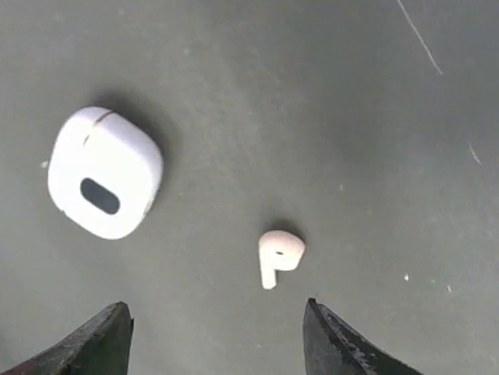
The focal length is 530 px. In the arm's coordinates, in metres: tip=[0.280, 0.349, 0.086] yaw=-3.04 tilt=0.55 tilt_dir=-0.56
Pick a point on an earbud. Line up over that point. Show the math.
Earbud: pixel (281, 251)
Where the gripper would land: (298, 209)
Error right in the image ≈ -0.002 m
Error up in the image ≈ -0.013 m
Image right, in the arm's axes = (cos(yaw), sin(yaw)) = (cos(-3.04), sin(-3.04)) = (-0.995, -0.101)
Image up, in the arm's axes = (-sin(yaw), cos(yaw)) = (0.101, -0.995)
Move = error right × image right + error up × image up = -0.002 × (-0.995, -0.101) + (-0.013) × (0.101, -0.995) = (0.001, 0.013) m
Goal = tip + move = (0.280, 0.349) + (0.001, 0.013) = (0.281, 0.362) m
Distance to move = √(0.001² + 0.013²) = 0.013 m
Lined up before moving (within 0.02 m)? 0.013 < 0.02, so yes
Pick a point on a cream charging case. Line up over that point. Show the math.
Cream charging case: pixel (103, 164)
Where the gripper would land: (298, 209)
Error right in the image ≈ -0.072 m
Error up in the image ≈ 0.014 m
Image right, in the arm's axes = (cos(yaw), sin(yaw)) = (cos(-3.04), sin(-3.04)) = (-0.995, -0.101)
Image up, in the arm's axes = (-sin(yaw), cos(yaw)) = (0.101, -0.995)
Move = error right × image right + error up × image up = -0.072 × (-0.995, -0.101) + 0.014 × (0.101, -0.995) = (0.073, -0.007) m
Goal = tip + move = (0.280, 0.349) + (0.073, -0.007) = (0.353, 0.342) m
Distance to move = √(0.073² + (-0.007)²) = 0.073 m
Lined up before moving (within 0.02 m)? 0.073 ≥ 0.02, so no
